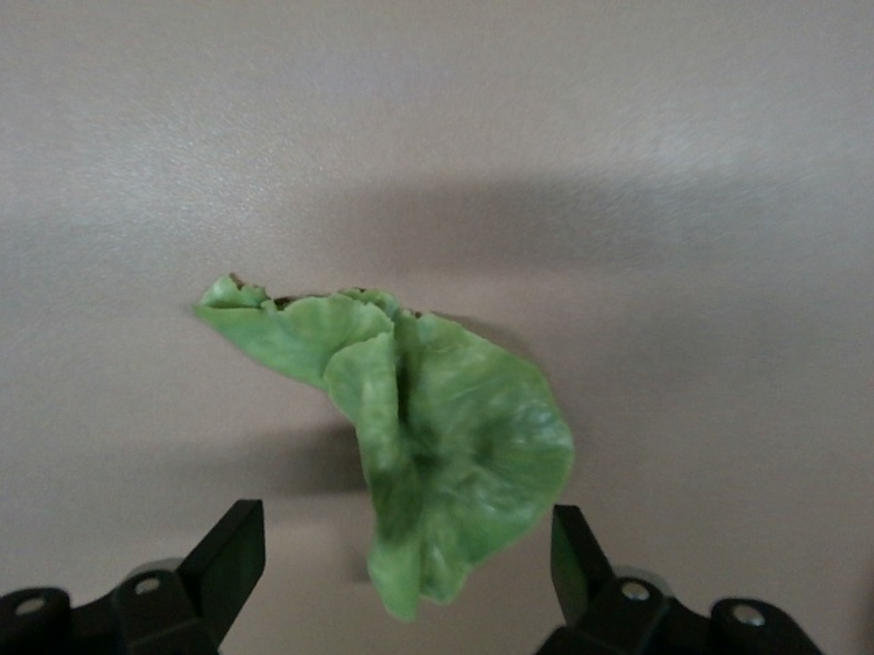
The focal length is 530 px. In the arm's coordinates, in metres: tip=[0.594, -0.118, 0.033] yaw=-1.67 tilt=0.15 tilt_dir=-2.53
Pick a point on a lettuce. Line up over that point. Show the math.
Lettuce: pixel (466, 442)
Going straight down, the gripper lands at: (406, 504)
Gap right in the picture ≈ 0.021 m
Gap up in the picture ≈ 0.018 m
Picture right, in the arm's axes = (cos(yaw), sin(yaw)) = (cos(-1.67), sin(-1.67)) = (-0.099, -0.995)
Picture up, in the arm's axes = (-sin(yaw), cos(yaw)) = (0.995, -0.099)
Move = gap right × picture right + gap up × picture up = 0.021 × (-0.099, -0.995) + 0.018 × (0.995, -0.099) = (0.016, -0.023) m
Goal = tip + move = (0.594, -0.118) + (0.016, -0.023) = (0.610, -0.141) m
Length of the move = √(0.016² + (-0.023)²) = 0.028 m
Lined up to begin with (within 0.02 m)? 0.028 ≥ 0.02, so no
